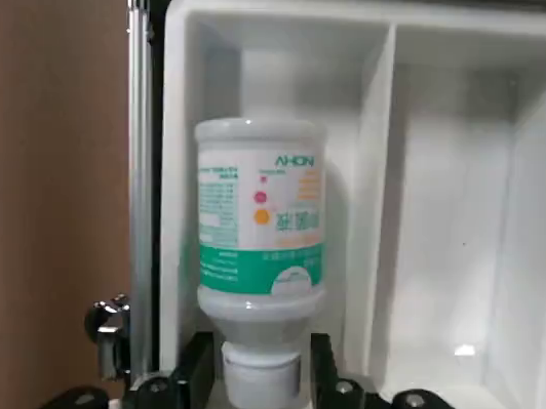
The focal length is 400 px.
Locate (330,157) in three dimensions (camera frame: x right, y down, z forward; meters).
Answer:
(0.023, -0.019, 0.159)

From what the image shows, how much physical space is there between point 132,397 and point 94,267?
6.34 inches

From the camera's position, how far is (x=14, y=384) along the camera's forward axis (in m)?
0.250

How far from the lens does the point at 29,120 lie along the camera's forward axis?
23.8 cm

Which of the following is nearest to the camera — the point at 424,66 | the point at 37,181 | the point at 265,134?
the point at 265,134

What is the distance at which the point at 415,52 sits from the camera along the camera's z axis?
147 millimetres

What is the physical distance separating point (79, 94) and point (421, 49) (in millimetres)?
191

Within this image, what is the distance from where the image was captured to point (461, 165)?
166 mm

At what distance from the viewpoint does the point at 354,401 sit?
0.097m

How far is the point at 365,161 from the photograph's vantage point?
14.8 centimetres

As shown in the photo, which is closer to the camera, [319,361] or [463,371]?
[319,361]

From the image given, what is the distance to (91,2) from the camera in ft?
0.766

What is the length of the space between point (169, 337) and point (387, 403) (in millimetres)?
72

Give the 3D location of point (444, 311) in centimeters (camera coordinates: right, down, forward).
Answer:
(7.6, 4.7, 17.1)

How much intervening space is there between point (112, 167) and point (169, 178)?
0.132m

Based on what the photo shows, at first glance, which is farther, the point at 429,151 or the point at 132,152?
the point at 429,151

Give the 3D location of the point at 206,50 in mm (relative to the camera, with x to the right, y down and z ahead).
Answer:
(-23, -55, 144)

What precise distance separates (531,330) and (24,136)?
0.904ft

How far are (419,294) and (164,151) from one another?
0.121 m

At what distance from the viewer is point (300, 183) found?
0.120 metres

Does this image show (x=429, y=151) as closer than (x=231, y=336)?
No

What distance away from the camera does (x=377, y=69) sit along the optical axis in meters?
0.139

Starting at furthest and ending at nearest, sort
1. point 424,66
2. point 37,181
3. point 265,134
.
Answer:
point 37,181
point 424,66
point 265,134
